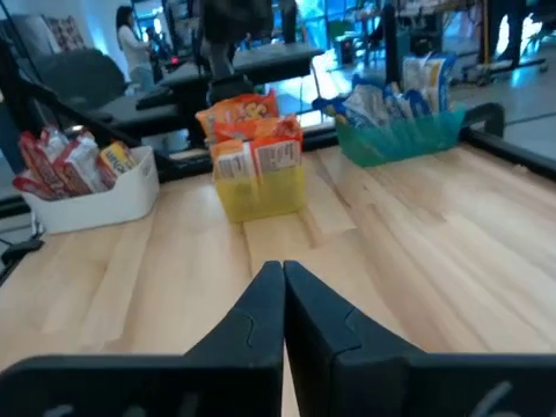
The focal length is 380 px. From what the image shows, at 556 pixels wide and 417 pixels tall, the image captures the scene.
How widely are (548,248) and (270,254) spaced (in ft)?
0.902

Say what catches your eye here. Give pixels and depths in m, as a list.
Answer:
- teal bin [403,137]: 0.605 m
- white bin [102,199]: 0.556 m
- yellow bin [258,192]: 0.497 m

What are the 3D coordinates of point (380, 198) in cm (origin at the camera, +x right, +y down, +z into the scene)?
(13.8, -1.3, 52.0)

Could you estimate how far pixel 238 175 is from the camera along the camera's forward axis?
0.474 meters

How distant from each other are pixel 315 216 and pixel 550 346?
0.282 metres

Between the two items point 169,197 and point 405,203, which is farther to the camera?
point 169,197

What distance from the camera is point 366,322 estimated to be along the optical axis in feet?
0.230

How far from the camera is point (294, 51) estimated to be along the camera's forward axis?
1078 mm

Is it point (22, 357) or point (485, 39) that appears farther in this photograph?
point (485, 39)

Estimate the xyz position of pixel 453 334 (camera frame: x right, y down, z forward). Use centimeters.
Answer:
(13.6, 9.8, 30.2)

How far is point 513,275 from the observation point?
0.351 meters

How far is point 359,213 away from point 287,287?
0.417 metres

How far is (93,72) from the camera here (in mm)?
2166

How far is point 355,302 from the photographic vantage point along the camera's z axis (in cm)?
34.7

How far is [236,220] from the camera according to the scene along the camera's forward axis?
20.41 inches

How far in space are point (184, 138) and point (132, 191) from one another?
57.2 cm

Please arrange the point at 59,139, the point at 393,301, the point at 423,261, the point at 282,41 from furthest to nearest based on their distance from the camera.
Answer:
the point at 282,41, the point at 59,139, the point at 423,261, the point at 393,301

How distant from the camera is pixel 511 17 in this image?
411.9 cm
